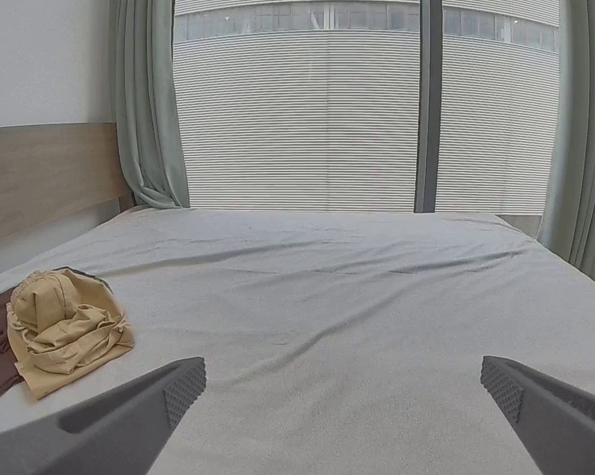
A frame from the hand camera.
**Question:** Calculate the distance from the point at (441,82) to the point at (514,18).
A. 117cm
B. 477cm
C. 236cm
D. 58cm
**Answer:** D. 58cm

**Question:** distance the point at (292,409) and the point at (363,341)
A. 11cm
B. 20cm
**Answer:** B. 20cm

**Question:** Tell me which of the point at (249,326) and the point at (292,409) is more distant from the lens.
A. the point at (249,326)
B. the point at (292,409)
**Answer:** A. the point at (249,326)

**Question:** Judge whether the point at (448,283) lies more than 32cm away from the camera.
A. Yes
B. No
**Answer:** A. Yes

